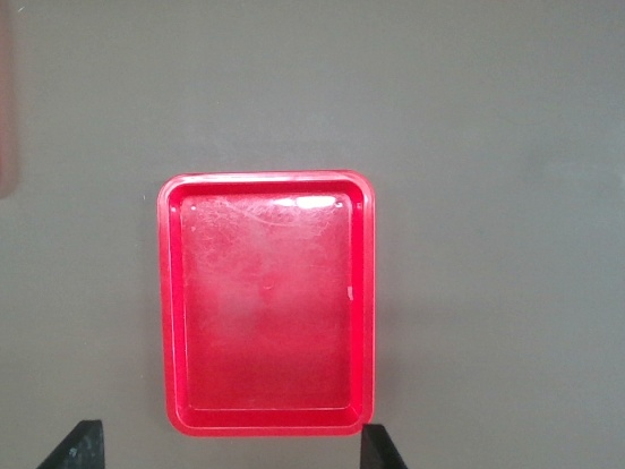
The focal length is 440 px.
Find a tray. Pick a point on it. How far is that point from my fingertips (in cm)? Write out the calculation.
Where the fingertips would meet: pixel (236, 433), depth ≈ 16.4 cm
Tray: pixel (266, 252), depth ≈ 56.9 cm
Ahead = object depth - fingertip depth = 56.9 - 16.4 = 40.5 cm
Right of the fingertips ≈ 1.2 cm
Down from the fingertips ≈ -8.8 cm
Distance = √(ahead² + right² + down²) = √(40.5² + 1.2² + (-8.8)²) = 41.5 cm
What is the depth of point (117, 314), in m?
0.585
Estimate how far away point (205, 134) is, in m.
0.558
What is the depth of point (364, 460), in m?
0.143
